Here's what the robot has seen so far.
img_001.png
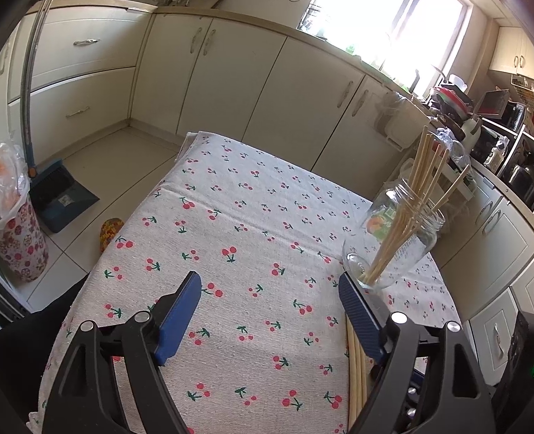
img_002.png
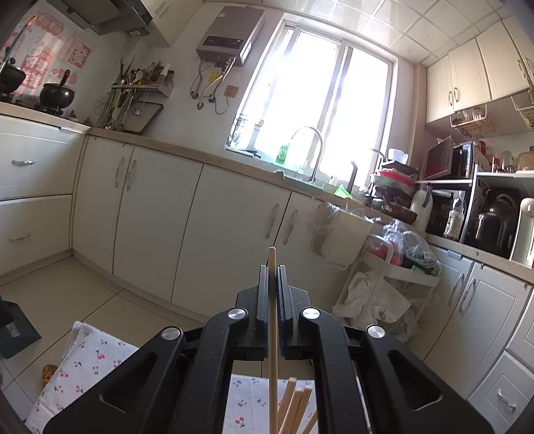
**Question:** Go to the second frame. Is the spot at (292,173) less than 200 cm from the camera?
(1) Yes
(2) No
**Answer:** 1

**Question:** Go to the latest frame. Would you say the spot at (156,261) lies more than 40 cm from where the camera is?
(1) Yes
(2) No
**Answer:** 1

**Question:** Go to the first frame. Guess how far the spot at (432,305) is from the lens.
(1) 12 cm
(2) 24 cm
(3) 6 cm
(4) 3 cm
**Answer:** 2

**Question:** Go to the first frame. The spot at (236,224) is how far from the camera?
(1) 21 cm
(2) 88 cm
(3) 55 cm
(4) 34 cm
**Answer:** 1

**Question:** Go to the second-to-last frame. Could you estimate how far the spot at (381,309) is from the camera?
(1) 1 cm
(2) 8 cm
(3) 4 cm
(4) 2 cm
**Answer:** 2

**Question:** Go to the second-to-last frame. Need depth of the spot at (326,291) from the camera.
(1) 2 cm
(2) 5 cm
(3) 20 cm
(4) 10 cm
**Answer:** 3

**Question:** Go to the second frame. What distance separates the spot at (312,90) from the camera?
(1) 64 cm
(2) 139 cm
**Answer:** 2

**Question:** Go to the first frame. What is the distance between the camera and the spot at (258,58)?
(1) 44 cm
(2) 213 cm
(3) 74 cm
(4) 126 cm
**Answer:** 3

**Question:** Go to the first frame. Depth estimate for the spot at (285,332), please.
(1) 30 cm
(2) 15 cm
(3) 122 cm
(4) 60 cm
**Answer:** 2

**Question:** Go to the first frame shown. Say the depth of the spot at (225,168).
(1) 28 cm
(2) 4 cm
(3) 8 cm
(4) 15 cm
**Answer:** 1

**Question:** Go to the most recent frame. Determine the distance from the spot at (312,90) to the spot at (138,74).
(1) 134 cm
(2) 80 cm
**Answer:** 1

